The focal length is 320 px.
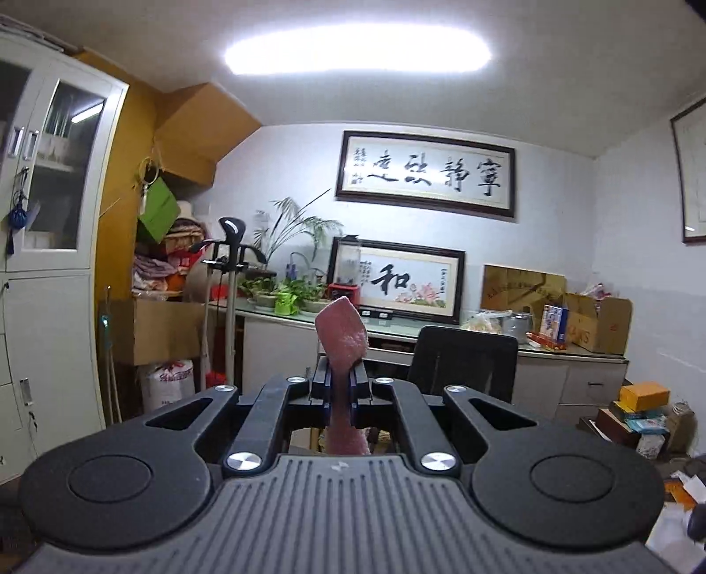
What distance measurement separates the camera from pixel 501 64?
3.681 feet

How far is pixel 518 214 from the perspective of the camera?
6.268ft

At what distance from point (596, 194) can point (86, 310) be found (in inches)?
118.39

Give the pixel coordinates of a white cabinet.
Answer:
(48, 220)

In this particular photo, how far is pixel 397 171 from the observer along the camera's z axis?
6.795ft

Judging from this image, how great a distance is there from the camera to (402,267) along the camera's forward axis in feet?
6.839

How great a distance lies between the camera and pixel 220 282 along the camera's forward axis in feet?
6.282

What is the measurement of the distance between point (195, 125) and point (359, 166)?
45.31 inches

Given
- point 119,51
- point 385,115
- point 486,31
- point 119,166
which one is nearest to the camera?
point 486,31

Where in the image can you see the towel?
[342,331]

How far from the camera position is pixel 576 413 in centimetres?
130.1

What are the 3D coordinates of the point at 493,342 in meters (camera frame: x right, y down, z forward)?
(0.625, 0.223, 1.252)

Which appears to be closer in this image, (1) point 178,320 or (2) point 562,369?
(2) point 562,369

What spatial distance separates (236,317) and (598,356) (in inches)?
78.01

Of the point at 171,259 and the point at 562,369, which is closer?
the point at 562,369

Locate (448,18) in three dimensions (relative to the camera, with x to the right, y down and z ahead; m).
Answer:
(0.413, -1.050, 0.909)

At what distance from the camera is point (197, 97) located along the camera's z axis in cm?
159.1

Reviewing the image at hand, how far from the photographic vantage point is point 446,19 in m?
0.917

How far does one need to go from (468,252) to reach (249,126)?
180.4cm
